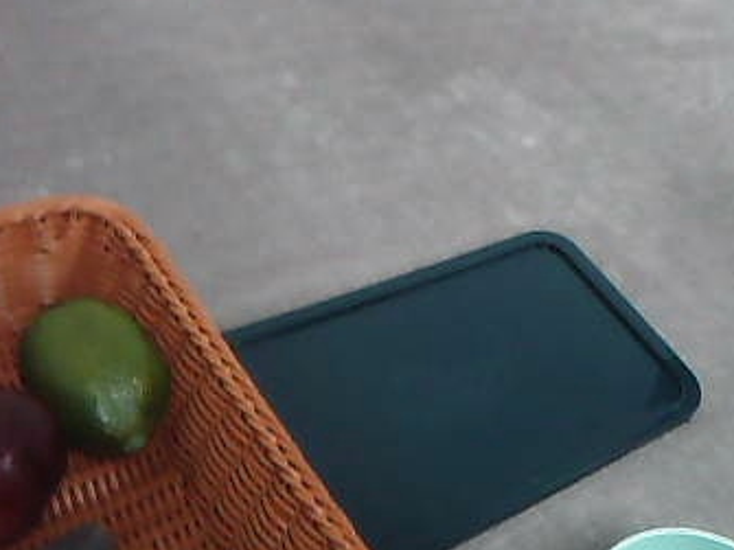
<question>Scanning sideways across the image, starting from which edge, right or left, would the wicker basket at (222, 494) turn up later?
A: right
B: left</question>
<answer>A</answer>
<question>Pulling the green fruit at (90, 362) to centre it in the picture: is the trailing edge its right or left side?
A: right
B: left</question>
<answer>B</answer>
<question>To centre the wicker basket at (222, 494) in the photo, should the wicker basket at (222, 494) be slid left or right, as seen from the camera?
A: left
B: right</question>
<answer>B</answer>
